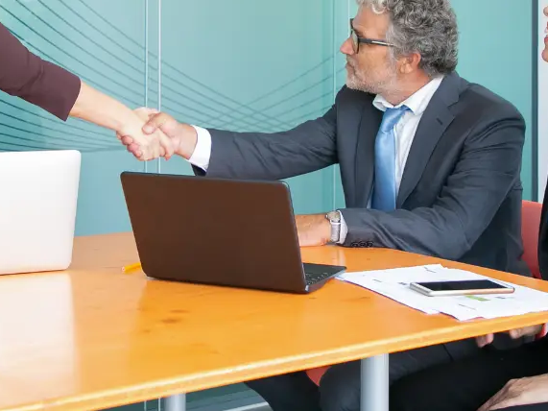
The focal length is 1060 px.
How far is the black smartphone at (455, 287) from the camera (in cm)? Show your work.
Edges: (414, 290), (512, 288)
True span across the line of sight ≈ 16.7 cm
Span in the image = √((512 - 414)² + (290 - 288)²) = 98 px
Distance from the camera = focal length × true span / span in the image = 1060 × 16.7 / 98 = 180.6 cm
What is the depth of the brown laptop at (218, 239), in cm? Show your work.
Edges: (138, 252), (343, 267)
True span across the line of sight ≈ 35.7 cm
Span in the image = √((343 - 138)² + (267 - 252)²) = 206 px
Distance from the camera = focal length × true span / span in the image = 1060 × 35.7 / 206 = 183.7 cm
